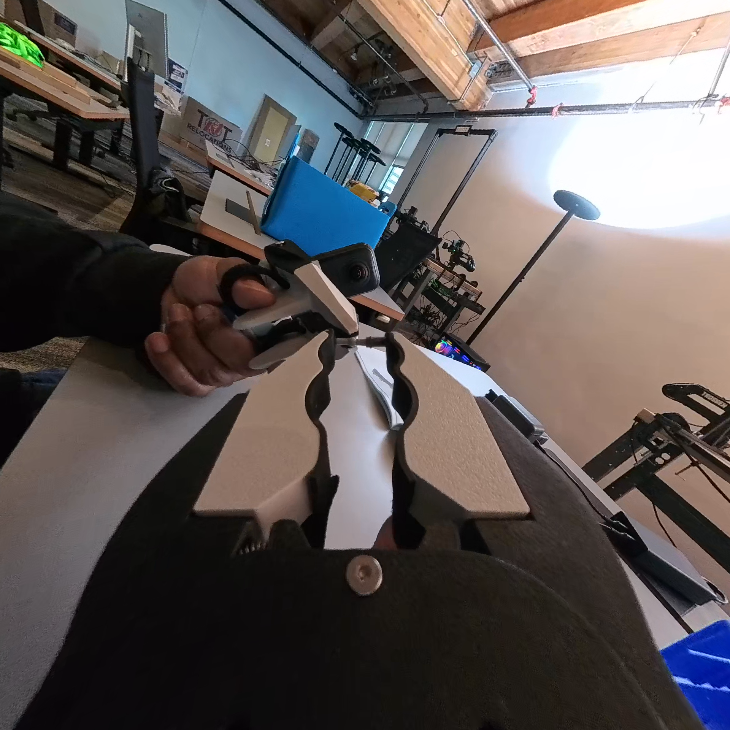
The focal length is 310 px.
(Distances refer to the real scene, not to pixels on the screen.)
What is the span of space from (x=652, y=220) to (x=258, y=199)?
2.84 meters

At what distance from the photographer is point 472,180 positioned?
13.047 feet

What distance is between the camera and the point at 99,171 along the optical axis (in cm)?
289.2

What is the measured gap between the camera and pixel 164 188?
3.618ft

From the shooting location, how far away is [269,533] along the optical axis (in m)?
0.07

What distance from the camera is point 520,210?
3.29 meters

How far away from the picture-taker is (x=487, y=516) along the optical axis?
0.06m

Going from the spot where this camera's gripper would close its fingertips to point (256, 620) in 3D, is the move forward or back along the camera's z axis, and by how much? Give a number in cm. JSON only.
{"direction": "back", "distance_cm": 10.8}

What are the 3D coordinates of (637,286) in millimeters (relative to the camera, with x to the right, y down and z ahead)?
(2062, -596, 2315)

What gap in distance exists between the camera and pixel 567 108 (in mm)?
2907

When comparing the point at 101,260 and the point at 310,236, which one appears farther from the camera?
the point at 310,236

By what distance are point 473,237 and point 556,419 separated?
2.34 metres

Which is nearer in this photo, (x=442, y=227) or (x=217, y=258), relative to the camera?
(x=217, y=258)

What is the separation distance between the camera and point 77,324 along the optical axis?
0.739 feet

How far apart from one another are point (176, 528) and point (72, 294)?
24.7cm

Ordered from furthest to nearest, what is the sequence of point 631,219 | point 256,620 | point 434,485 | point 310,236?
1. point 631,219
2. point 310,236
3. point 434,485
4. point 256,620

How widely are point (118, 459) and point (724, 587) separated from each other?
8.994 ft

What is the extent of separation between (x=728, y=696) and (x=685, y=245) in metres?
2.97

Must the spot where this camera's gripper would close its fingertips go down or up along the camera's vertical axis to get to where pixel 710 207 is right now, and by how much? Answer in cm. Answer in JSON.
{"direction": "up", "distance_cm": 105.3}

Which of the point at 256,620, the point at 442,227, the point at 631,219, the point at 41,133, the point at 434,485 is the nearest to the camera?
the point at 256,620

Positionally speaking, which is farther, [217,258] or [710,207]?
[710,207]

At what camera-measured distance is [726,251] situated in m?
1.97

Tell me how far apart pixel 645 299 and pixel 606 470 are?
160.7 centimetres

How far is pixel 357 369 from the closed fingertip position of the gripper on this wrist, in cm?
27.7

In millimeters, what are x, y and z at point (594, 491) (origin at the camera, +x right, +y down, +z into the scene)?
(397, 219, 530)

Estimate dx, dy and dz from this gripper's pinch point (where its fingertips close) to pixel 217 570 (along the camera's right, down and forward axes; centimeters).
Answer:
(-2.3, 4.9, -10.2)

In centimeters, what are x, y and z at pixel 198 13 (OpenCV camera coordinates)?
(-253.8, -534.6, 466.3)
